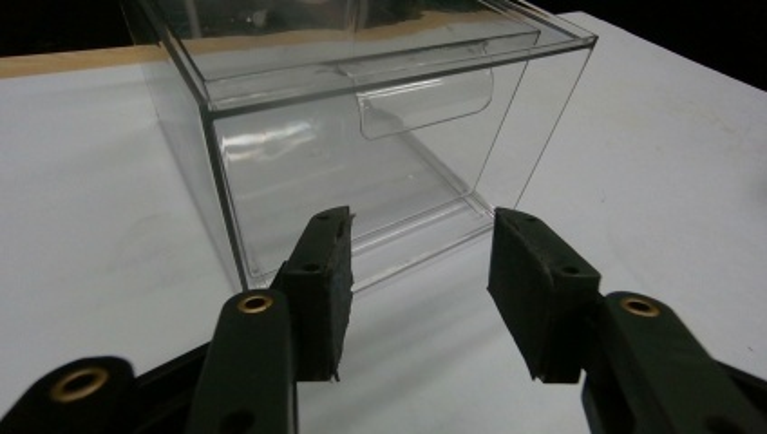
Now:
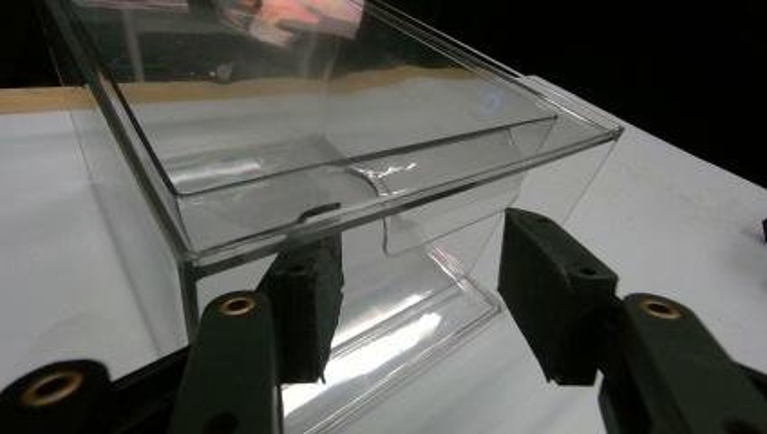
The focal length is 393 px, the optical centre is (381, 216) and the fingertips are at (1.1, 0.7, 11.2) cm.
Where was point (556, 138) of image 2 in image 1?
[528, 46]
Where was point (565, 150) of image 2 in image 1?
[525, 54]
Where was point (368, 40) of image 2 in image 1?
out of view
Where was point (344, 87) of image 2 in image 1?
[372, 35]
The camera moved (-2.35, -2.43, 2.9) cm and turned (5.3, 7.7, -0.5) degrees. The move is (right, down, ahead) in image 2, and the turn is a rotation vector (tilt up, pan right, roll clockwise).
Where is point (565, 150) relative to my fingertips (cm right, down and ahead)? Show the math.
In image 1: (525, 54)
Lens distortion: small
Without the rotation = (525, 54) rotated by (-5.3, -7.7, 0.5) degrees = (465, 101)
Parallax in x = 465 - 565 = -100 px
Pixels from centre = 465 - 381 = 84 px
Depth = (focal length * move right - pixels from centre * move ahead) / parallax = (393 * (-2.35) - 84 * 2.9) / (-100) = (-923.55 - 243.6) / (-100) = -1167.15 / (-100) = 11.7 cm
Right of the camera = (x - centre x) * depth / focal length = (565 - 381) * 11.7 / 393 = 5.5 cm
Down from the camera = (y - centre y) * depth / focal length = (150 - 216) * 11.7 / 393 = -2.0 cm
From the fingertips = (right, down, depth) - fingertips = (5.5, -2.0, 11.7) - (1.1, 0.7, 11.2) = (4.4, -2.7, 0.5) cm
Would the fingertips close on that exact spot? no
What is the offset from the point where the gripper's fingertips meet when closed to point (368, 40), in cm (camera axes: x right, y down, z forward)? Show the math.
In image 1: out of view, so can't triangulate
Depth by eye: about 24.0 cm
Right of the camera = (x - centre x) * depth / focal length = (368 - 381) * 24.0 / 393 = -0.8 cm
Down from the camera = (y - centre y) * depth / focal length = (40 - 216) * 24.0 / 393 = -10.7 cm
From the fingertips = (right, down, depth) - fingertips = (-0.8, -10.7, 24.0) - (1.1, 0.7, 11.2) = (-1.9, -11.4, 12.8) cm
Would the fingertips close on that exact spot? no
